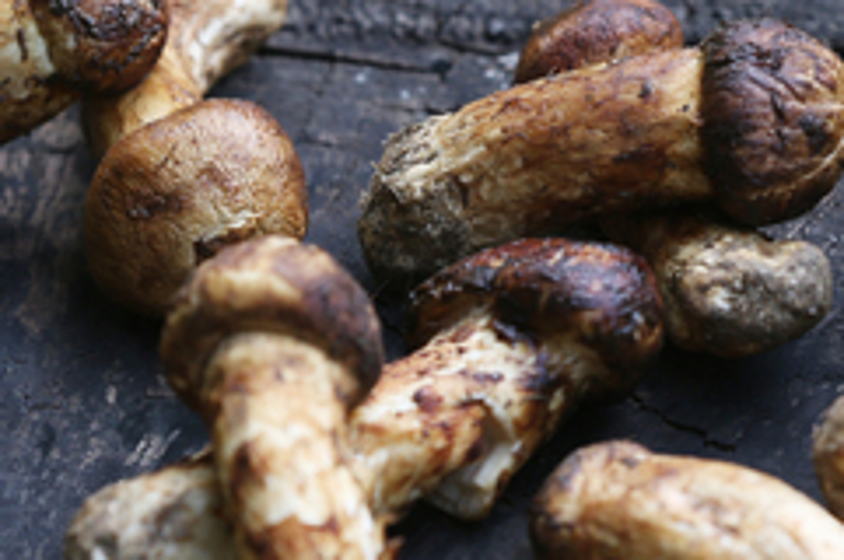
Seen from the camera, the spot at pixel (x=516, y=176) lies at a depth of 41.6 cm.
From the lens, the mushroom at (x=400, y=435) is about 38.4 cm away.
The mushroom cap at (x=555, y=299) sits 39.6 cm from the camera.
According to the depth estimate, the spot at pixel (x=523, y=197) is 41.8 cm from the camera.
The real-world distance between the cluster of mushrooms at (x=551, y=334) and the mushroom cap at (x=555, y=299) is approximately 0.6 cm.
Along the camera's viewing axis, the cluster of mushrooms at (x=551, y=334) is 39.8 cm out.
